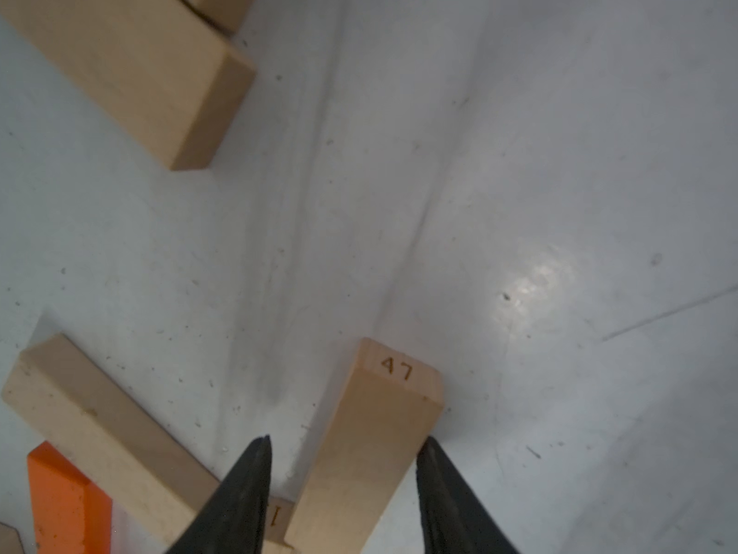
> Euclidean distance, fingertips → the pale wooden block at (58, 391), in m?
0.104 m
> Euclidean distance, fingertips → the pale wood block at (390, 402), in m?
0.026 m
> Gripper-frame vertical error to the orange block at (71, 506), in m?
down 0.054 m
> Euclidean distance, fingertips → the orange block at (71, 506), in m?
0.131 m
